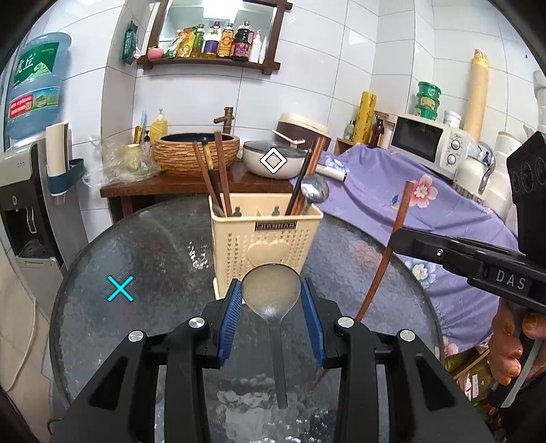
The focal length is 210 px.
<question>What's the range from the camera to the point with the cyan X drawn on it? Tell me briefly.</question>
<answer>280 mm from the camera.</answer>
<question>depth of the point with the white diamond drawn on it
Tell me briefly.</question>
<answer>Estimated at 789 mm.</answer>
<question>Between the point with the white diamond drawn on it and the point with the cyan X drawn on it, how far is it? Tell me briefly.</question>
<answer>It's about 684 mm.</answer>
